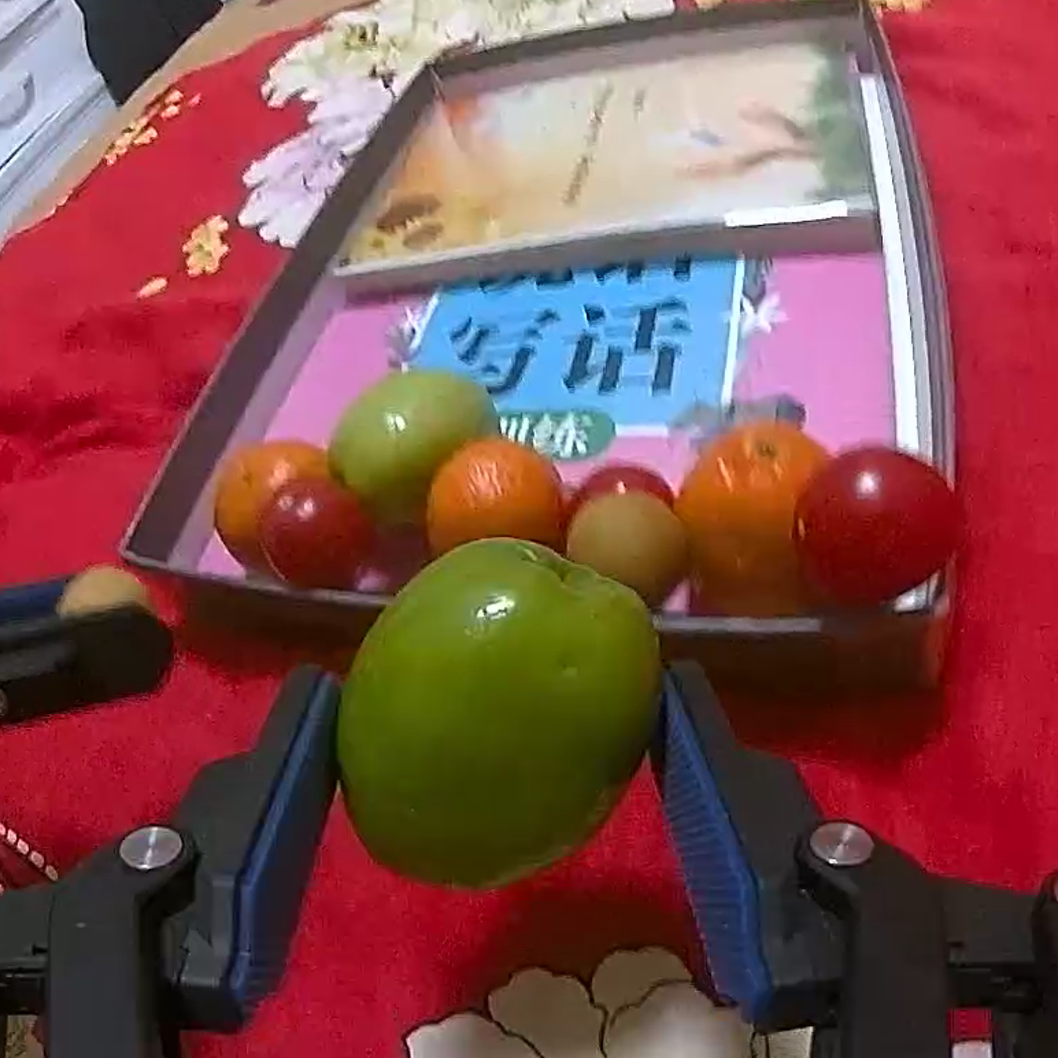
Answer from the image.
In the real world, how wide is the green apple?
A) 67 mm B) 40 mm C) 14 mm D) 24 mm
B)
